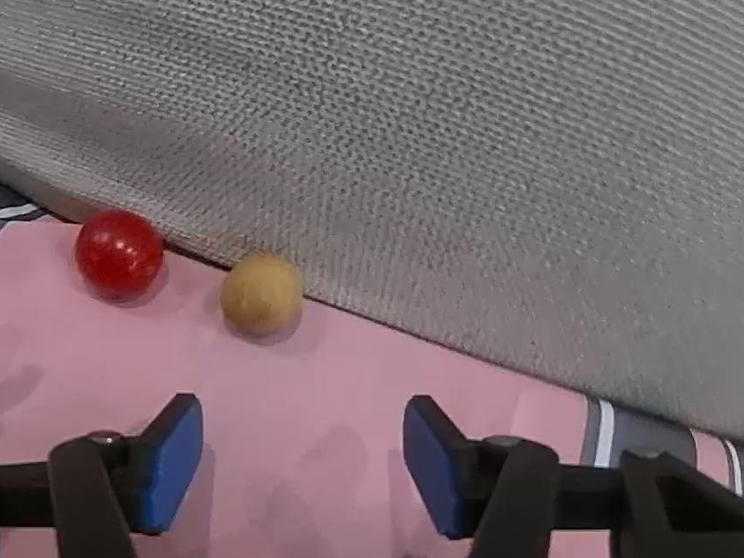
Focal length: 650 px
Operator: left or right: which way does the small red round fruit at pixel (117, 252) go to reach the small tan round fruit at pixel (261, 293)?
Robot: right
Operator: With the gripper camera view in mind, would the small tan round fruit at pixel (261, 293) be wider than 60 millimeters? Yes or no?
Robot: no
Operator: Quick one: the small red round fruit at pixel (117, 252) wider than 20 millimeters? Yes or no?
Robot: yes
